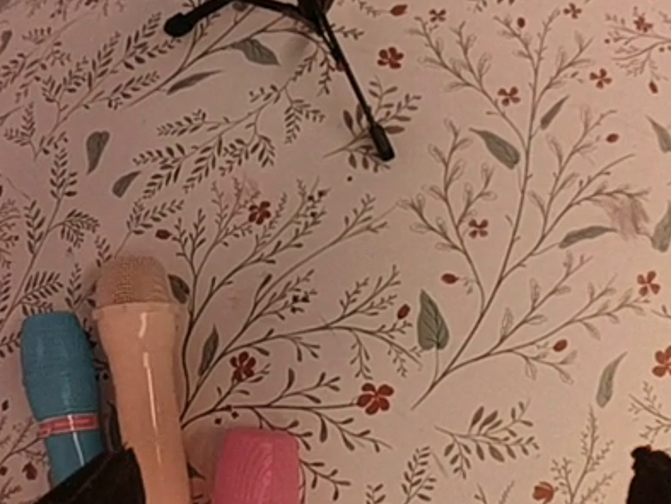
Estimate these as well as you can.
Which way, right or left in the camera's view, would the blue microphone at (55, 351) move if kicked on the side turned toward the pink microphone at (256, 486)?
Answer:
left
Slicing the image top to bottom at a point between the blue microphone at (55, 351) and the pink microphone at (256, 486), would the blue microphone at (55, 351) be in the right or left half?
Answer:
left
